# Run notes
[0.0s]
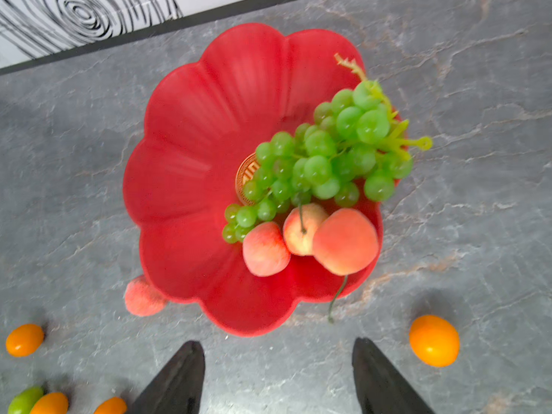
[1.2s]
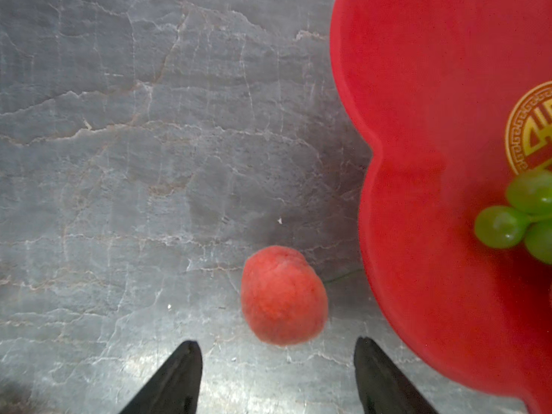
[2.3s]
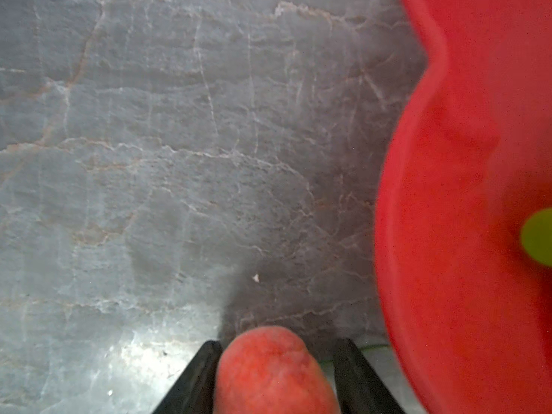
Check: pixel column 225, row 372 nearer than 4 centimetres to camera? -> no
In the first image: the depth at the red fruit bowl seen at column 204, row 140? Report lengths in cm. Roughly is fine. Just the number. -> 28
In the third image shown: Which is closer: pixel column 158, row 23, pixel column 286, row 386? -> pixel column 286, row 386
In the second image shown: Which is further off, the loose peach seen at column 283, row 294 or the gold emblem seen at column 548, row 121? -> gold emblem
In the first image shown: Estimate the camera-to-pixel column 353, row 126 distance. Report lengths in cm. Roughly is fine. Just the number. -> 16
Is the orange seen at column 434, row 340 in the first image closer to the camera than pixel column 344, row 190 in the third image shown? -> no
